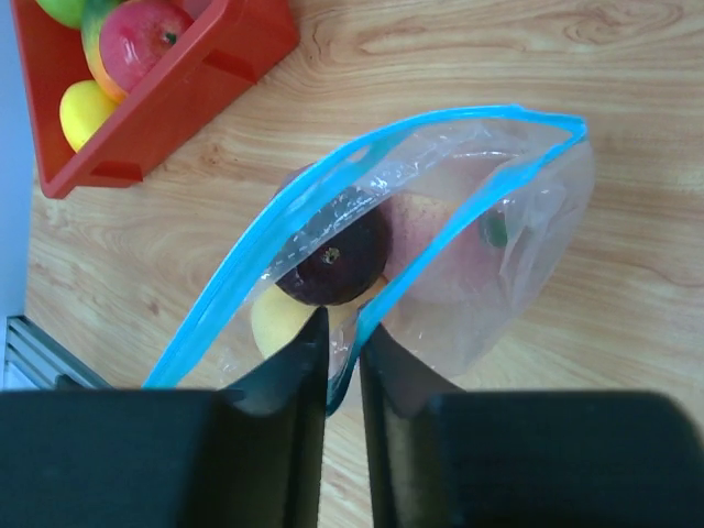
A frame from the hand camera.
Tell me the distance from the viewpoint to point (x=337, y=513). Answer in a sentence.
Point (x=337, y=513) sits about 29.8 centimetres away.
Nearer to camera: point (x=642, y=436), or point (x=538, y=231)? Tell me briefly.
Looks like point (x=642, y=436).
Where along the depth axis is point (x=505, y=317), counting from the camera? Tell me briefly.
Approximately 22.4 centimetres.
i need the depth for the dark purple fruit seen at (x=336, y=259)
Tell me briefly.
Depth: 17.9 centimetres.
how far is the dark purple fruit seen at (x=336, y=259) from point (x=642, y=436) in real life
Tell me briefly.
Close to 15.1 centimetres.
What is the depth value of point (x=112, y=363)? Answer in a sentence.
The depth is 48.4 centimetres.
What is the depth value of point (x=120, y=396)? Tell me briefly.
Close to 3.4 centimetres.
Checking: how far is point (x=559, y=105) from my camera right now? Tell me briefly.
Estimated at 21.0 centimetres.
